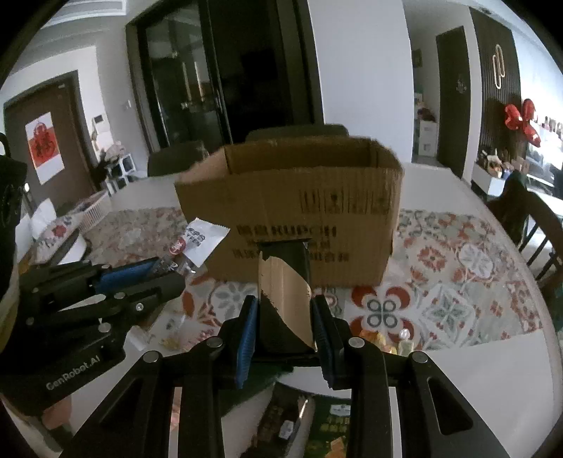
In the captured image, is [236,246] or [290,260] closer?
[290,260]

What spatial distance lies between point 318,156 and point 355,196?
0.146 m

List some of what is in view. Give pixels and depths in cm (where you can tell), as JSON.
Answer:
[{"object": "tabletop", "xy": [475, 282]}, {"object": "dark torn-open packet", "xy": [285, 299], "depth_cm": 11.5}]

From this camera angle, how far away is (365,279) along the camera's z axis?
239 millimetres

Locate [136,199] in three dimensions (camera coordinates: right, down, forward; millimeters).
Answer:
(-558, -163, 667)

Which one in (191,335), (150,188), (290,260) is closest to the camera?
(290,260)

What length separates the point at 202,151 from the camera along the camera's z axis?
76.0 cm

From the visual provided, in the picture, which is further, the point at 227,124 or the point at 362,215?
the point at 227,124

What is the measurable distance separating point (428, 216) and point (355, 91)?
3.615 feet

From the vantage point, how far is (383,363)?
0.198 ft

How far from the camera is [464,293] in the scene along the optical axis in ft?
0.692

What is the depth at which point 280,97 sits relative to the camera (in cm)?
130.9

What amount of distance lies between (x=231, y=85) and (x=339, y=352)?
174.5 centimetres

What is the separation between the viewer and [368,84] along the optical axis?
0.976 meters

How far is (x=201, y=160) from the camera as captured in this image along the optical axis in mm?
772

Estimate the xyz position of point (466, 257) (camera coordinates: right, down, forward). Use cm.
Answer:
(29.1, 2.3, 25.7)

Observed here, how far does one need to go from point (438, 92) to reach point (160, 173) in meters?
3.628

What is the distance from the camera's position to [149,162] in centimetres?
84.6
